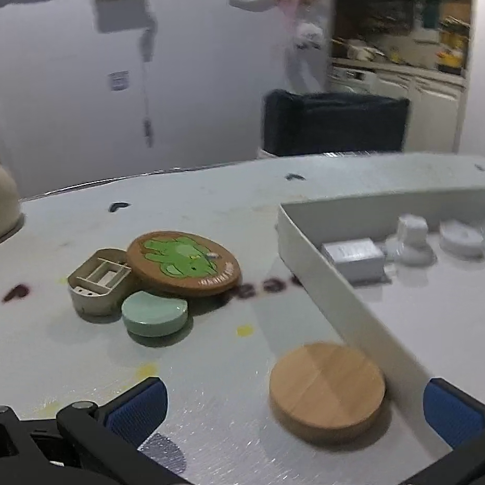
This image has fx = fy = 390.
Which vertical edge of the picture, right or left, is nearest to the shallow white tray at [348, 311]? Return JSON.

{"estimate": "right"}

Dragging the plain round wooden disc to the left in the image: away from the centre or toward the centre? Return JSON.

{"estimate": "toward the centre"}

